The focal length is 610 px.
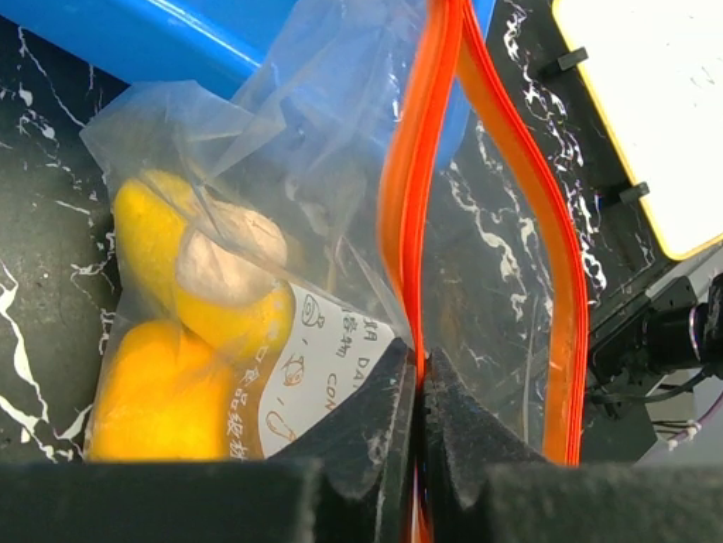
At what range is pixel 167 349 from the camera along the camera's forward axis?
0.303 m

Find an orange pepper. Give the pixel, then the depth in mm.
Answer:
(157, 416), 288 mm

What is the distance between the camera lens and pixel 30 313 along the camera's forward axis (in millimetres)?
336

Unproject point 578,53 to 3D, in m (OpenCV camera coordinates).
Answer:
(0.209, -0.211, 0.568)

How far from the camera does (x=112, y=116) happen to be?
0.347 meters

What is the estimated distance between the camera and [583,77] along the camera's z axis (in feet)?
1.910

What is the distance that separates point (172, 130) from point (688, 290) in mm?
561

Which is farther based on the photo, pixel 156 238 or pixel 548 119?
pixel 548 119

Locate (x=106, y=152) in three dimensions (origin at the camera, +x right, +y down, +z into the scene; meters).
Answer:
(-0.137, -0.065, 0.348)

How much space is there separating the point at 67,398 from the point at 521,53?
0.485m

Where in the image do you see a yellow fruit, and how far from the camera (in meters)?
(144, 217), 0.309 meters

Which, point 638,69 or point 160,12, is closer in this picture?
point 160,12

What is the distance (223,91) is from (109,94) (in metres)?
0.106

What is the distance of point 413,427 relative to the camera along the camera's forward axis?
0.089 m

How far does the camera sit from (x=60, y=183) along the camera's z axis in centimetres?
35.6

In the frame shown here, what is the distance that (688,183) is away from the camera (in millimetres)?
588

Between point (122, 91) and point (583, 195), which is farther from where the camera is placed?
point (583, 195)

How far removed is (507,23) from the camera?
57.9 cm

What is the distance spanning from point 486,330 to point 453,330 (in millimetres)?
32
